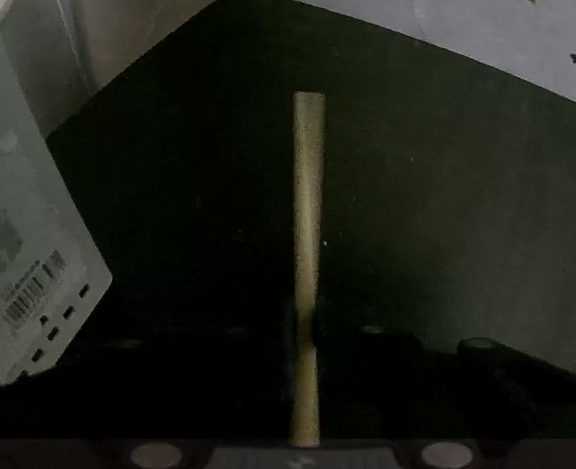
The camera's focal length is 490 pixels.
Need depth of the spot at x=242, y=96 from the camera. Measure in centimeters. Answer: 24.8 cm
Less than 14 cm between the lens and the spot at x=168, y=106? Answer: No
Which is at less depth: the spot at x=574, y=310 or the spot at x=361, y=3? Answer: The spot at x=574, y=310
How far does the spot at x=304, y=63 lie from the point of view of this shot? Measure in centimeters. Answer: 26.0 cm
